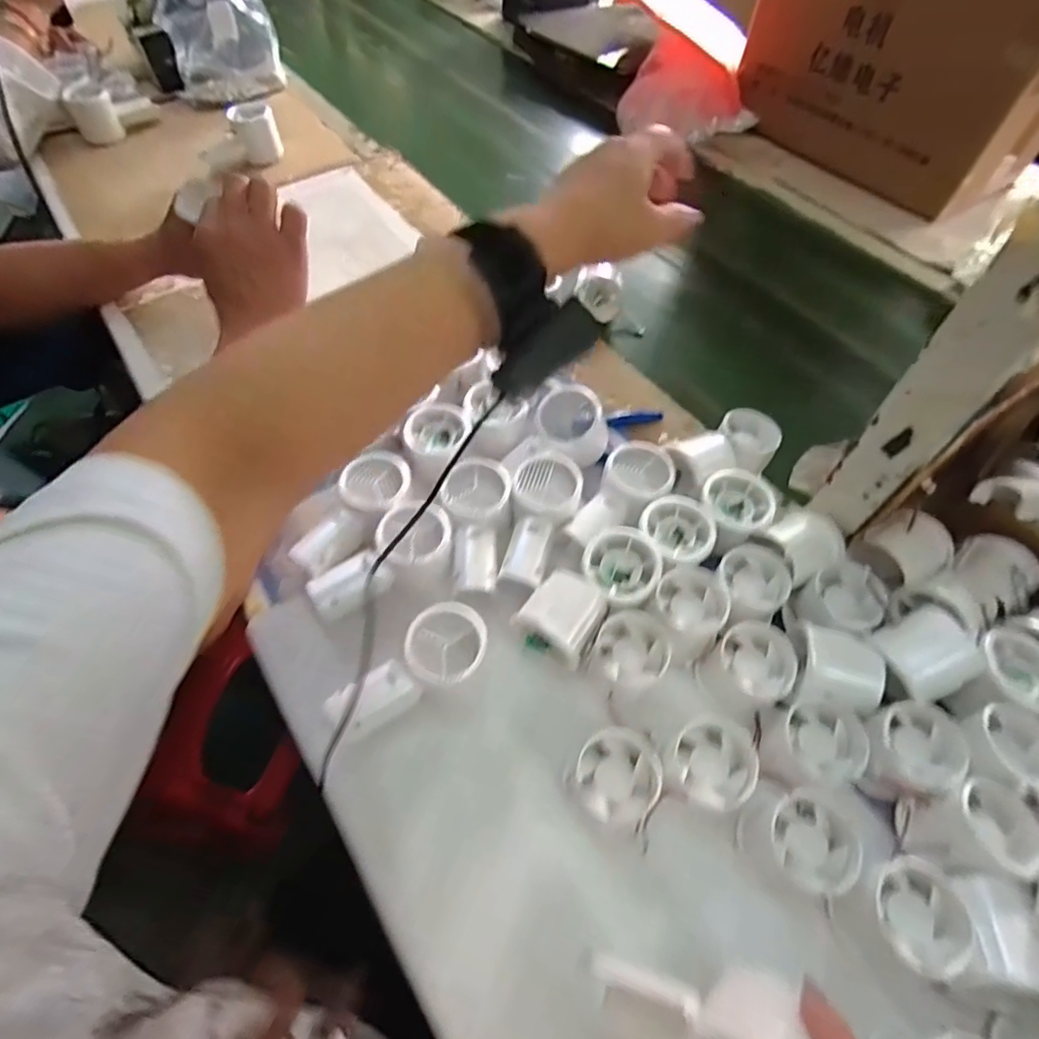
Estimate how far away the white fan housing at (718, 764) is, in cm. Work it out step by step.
Endpoints: (713, 717), (713, 812)
Actual size ≈ 6.2 cm
Size in the image = 812 − 717 = 95 px
Focal length ≈ 560 px
Distance from the camera = focal length × actual size ÷ size in the image = 560 × 6.2 ÷ 95 = 36.5 cm
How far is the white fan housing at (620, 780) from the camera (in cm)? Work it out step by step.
Endpoints: (643, 736), (592, 820)
Actual size ≈ 6.3 cm
Size in the image = √((643 − 592)² + (820 − 736)²) = 98 px
Distance from the camera = focal length × actual size ÷ size in the image = 560 × 6.3 ÷ 98 = 36.0 cm
